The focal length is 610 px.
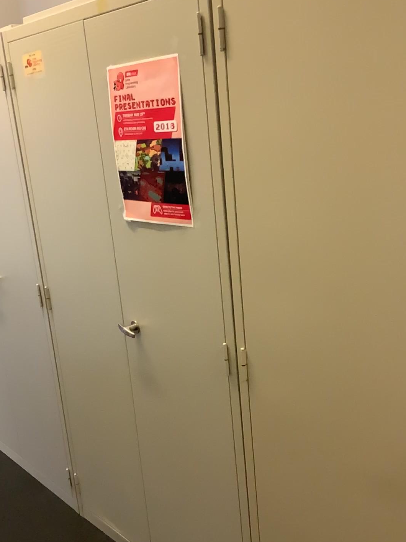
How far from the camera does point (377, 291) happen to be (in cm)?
122

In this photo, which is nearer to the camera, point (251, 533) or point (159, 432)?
point (251, 533)

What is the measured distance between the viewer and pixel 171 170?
5.20ft

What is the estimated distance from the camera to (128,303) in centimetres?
190

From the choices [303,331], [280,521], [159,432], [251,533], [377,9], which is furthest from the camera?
[159,432]

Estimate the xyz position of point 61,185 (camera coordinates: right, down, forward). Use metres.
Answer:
(-0.47, -0.28, 2.02)

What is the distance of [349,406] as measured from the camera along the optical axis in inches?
52.9

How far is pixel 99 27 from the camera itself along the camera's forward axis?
1672 mm

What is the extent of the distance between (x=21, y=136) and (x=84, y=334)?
738 mm

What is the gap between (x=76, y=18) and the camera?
5.74 ft

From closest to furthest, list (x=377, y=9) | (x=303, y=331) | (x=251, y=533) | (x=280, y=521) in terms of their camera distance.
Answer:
(x=377, y=9) → (x=303, y=331) → (x=280, y=521) → (x=251, y=533)

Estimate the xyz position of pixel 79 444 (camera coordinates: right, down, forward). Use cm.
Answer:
(-49, 68, 239)

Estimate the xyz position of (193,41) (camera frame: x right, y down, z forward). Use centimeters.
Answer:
(-2, -53, 141)

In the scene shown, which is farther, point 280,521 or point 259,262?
point 280,521

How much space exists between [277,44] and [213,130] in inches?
10.4

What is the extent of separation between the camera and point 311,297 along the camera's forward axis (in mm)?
1347

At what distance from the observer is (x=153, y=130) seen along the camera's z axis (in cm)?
159

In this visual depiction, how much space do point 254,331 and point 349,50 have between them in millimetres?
683

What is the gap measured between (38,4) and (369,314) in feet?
9.08

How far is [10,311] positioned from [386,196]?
1.87 m

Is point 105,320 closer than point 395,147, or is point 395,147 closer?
point 395,147

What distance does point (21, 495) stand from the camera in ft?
8.78

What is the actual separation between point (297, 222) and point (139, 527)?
4.60ft
